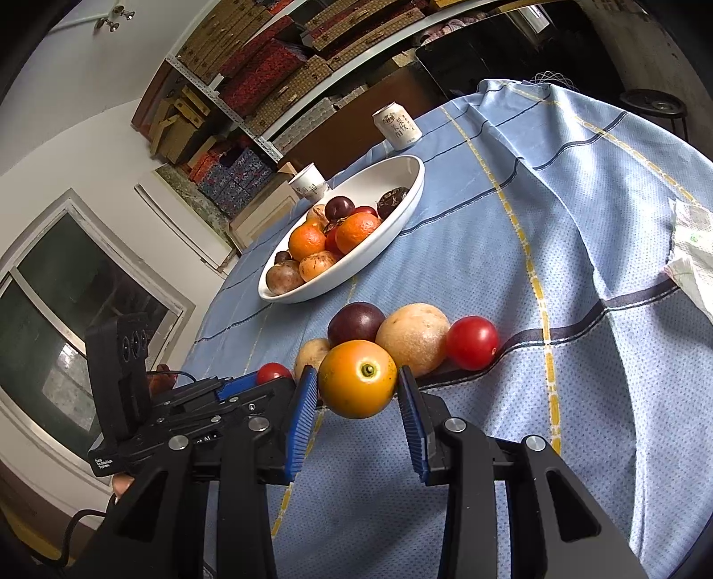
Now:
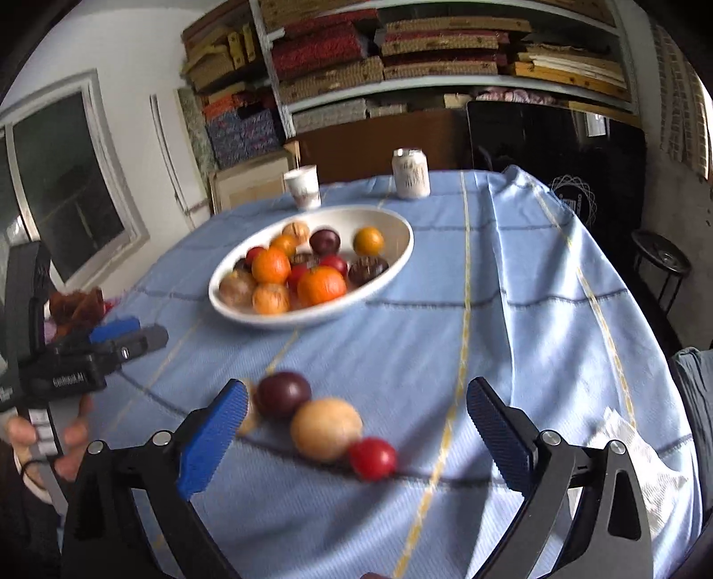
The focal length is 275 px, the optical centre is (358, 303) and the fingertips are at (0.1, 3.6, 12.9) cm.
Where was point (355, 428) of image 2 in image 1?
[441, 320]
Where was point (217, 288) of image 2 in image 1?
[266, 288]
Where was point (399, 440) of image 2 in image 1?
[492, 316]
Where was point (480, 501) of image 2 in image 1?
[606, 333]
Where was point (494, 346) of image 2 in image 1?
[537, 200]
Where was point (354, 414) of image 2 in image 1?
[433, 308]
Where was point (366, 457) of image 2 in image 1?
[463, 340]
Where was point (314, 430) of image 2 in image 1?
[399, 337]
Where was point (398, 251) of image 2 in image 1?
[413, 174]
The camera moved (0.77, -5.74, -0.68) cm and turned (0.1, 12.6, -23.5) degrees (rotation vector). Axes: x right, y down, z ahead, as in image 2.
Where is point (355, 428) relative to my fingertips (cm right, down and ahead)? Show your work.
Same point in image 1: (441, 320)
Lens distortion: too large to triangulate
Estimated depth: about 15.8 cm
Right of the camera: about -0.2 cm
Down from the camera: about 7.7 cm
Offset = (right, down, depth) - fingertips = (-0.2, 7.7, 15.8) - (0.1, 3.6, 12.9) = (-0.3, 4.1, 2.9) cm
Between the fingers? no
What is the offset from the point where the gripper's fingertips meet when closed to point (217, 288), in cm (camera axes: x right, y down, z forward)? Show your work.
Same point in image 1: (266, 288)
Lens distortion: small
Corrected for the turn = (266, 288) rotated by (-0.1, -12.6, 23.5) degrees = (210, 235)
Parallax in y = 235 - 288 = -53 px
Pixels from centre = 235 - 303 = -68 px
Depth = (focal length * move down - pixels from centre * move ahead) / parallax = (275 * (-5.74) - (-68) * (-0.68)) / (-53) = (-1578.5 - 46.24) / (-53) = -1624.74 / (-53) = 30.7 cm
Right of the camera: about -17.3 cm
Down from the camera: about -1.9 cm
Offset = (right, down, depth) - fingertips = (-17.3, -1.9, 30.7) - (0.1, 3.6, 12.9) = (-17.4, -5.5, 17.8) cm
Between the fingers? no
